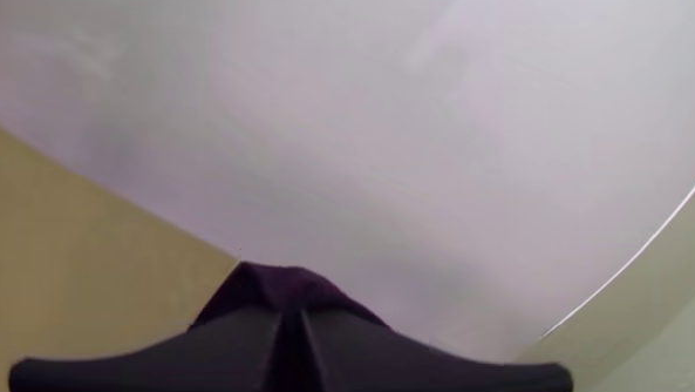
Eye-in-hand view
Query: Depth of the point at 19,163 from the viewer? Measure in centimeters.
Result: Approximately 39.4 centimeters.
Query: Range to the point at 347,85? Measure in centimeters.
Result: Approximately 61.2 centimeters.
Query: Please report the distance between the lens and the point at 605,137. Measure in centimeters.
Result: Approximately 76.9 centimeters.
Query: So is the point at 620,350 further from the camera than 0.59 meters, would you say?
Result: Yes.
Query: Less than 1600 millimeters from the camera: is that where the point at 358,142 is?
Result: Yes.
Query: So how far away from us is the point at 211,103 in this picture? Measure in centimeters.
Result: Approximately 58.5 centimeters.
